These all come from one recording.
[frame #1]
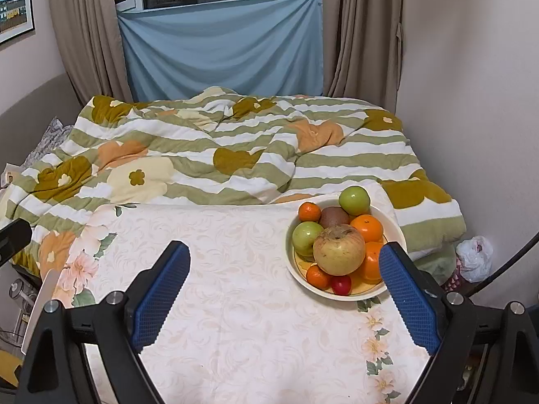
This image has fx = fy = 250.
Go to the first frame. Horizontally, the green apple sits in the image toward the right.
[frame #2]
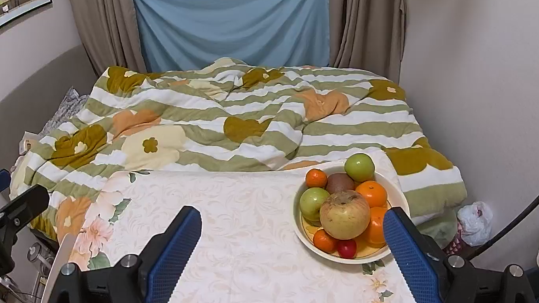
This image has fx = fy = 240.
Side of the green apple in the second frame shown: right.
